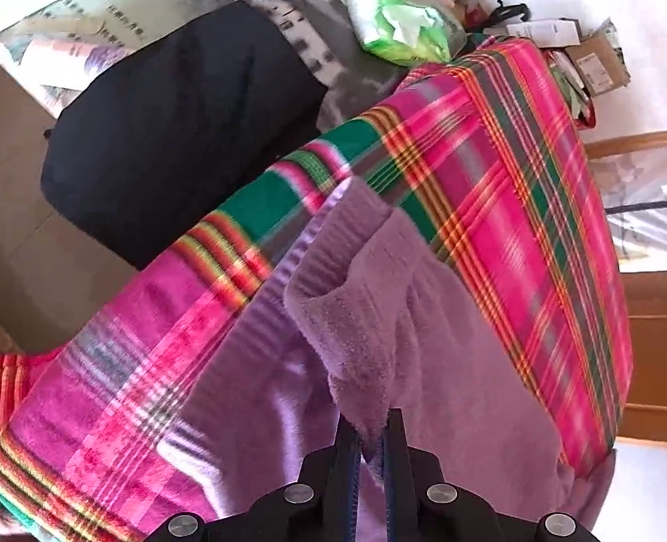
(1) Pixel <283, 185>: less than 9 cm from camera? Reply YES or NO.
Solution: NO
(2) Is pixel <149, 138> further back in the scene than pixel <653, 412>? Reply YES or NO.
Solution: NO
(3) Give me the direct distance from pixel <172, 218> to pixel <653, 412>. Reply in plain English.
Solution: That's roughly 150.5 cm.
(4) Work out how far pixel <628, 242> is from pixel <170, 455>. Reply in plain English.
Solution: Approximately 212.4 cm.
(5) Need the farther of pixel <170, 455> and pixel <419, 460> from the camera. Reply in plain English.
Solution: Pixel <170, 455> is further away.
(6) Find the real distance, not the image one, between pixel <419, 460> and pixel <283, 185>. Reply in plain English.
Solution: Close to 15.2 cm.
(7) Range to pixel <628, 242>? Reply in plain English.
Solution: Its depth is about 151.9 cm.
